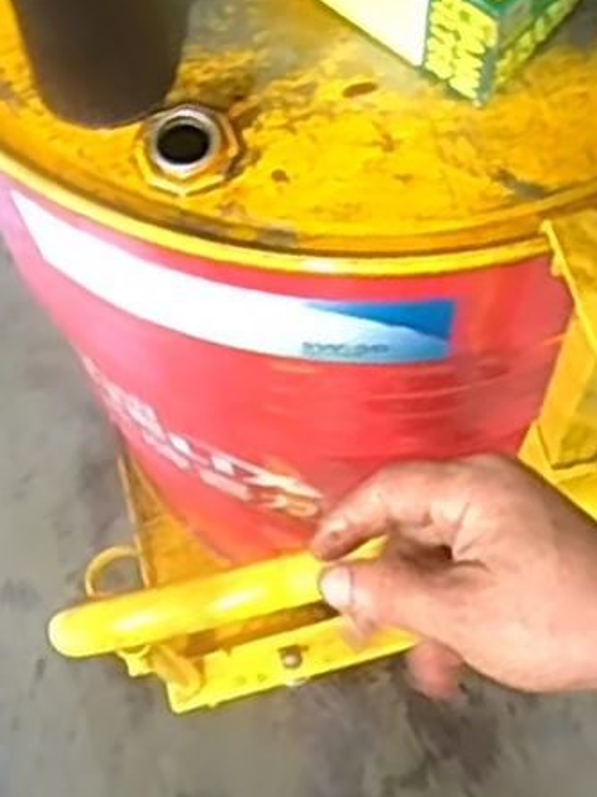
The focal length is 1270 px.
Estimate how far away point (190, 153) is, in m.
0.586
